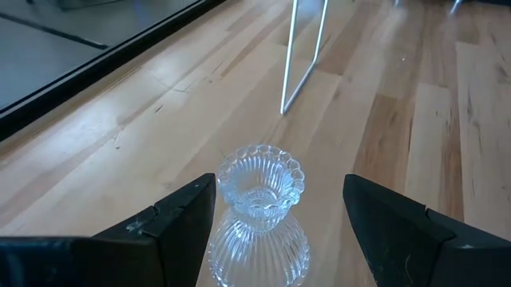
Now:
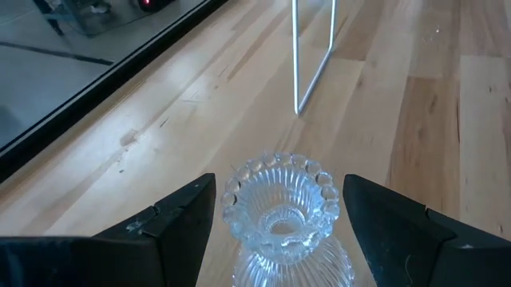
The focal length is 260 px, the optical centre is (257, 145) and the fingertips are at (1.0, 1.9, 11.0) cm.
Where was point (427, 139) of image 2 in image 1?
[385, 146]
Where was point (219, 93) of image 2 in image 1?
[213, 88]
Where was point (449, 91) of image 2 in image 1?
[406, 110]
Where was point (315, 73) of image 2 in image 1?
[300, 80]
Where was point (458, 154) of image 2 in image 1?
[407, 161]
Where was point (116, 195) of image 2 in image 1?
[114, 169]
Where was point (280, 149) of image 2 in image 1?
[265, 142]
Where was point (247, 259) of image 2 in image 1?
[227, 226]
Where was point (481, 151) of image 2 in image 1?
[423, 160]
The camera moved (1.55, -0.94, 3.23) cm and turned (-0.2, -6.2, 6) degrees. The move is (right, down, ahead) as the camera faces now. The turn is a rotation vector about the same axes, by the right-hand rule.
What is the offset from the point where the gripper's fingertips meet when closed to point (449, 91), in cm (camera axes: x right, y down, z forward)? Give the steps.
In image 1: (406, 110)
Lens distortion: small
With the camera's turn undone = (406, 110) rotated by (0.2, 6.2, -6) degrees = (441, 88)
Disparity in x = 441 - 449 = -8 px, too small to triangulate
Depth ~ 23.5 cm
Right of the camera ~ 17.7 cm
Down from the camera ~ -5.0 cm
Offset = (right, down, depth) - fingertips = (17.7, -5.0, 23.5) - (1.0, 1.9, 11.0) = (16.7, -6.9, 12.5) cm
Would the fingertips close on that exact spot? no
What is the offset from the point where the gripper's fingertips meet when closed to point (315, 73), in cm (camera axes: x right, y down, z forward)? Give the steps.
In image 1: (300, 80)
Lens distortion: small
With the camera's turn undone = (300, 80) rotated by (0.2, 6.2, -6) degrees = (322, 72)
Disparity in x = 322 - 315 = 7 px, too small to triangulate
Depth ~ 28.7 cm
Right of the camera = (x - centre x) * depth / focal length = (315 - 257) * 28.7 / 260 = 6.4 cm
Down from the camera = (y - centre y) * depth / focal length = (73 - 145) * 28.7 / 260 = -7.9 cm
Offset = (right, down, depth) - fingertips = (6.4, -7.9, 28.7) - (1.0, 1.9, 11.0) = (5.4, -9.8, 17.7) cm
Would the fingertips close on that exact spot? no
